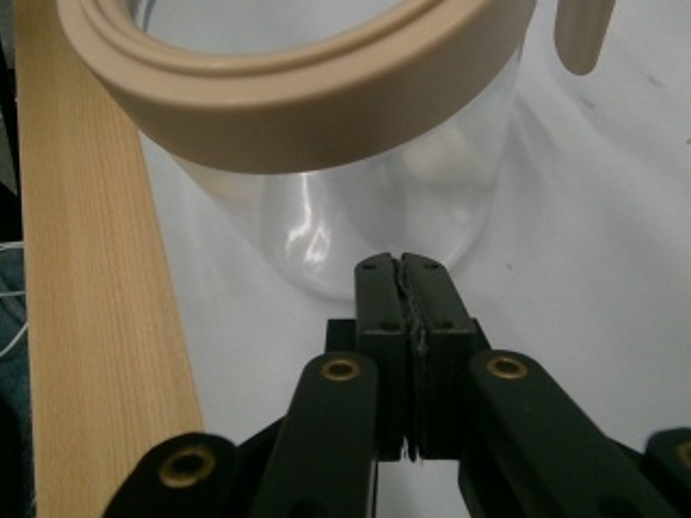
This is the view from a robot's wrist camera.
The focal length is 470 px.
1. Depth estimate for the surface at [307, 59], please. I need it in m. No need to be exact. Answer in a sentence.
The camera is separated from the surface at [307, 59] by 0.06 metres.
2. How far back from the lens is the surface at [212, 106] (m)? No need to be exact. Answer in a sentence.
The camera's distance to the surface at [212, 106] comes out to 0.06 metres.
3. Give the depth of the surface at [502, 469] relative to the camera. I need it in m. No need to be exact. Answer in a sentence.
The photo places the surface at [502, 469] at a depth of 0.06 metres.
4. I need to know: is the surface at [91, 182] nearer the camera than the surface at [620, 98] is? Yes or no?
No.
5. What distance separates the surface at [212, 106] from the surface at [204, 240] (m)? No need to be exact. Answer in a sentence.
distance from the surface at [212, 106] to the surface at [204, 240] is roughly 0.11 metres
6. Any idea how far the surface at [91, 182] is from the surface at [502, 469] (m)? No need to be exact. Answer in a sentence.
A string stretched from the surface at [91, 182] to the surface at [502, 469] would measure 0.21 metres.
